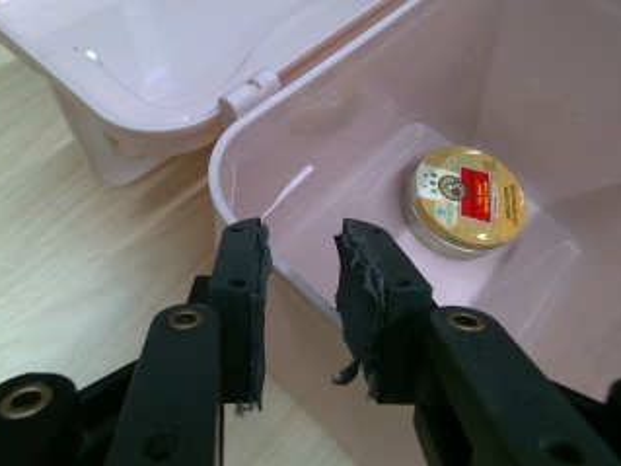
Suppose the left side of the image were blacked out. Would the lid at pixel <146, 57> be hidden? yes
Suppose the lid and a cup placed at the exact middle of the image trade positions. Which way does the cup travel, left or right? left
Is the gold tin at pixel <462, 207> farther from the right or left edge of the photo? left
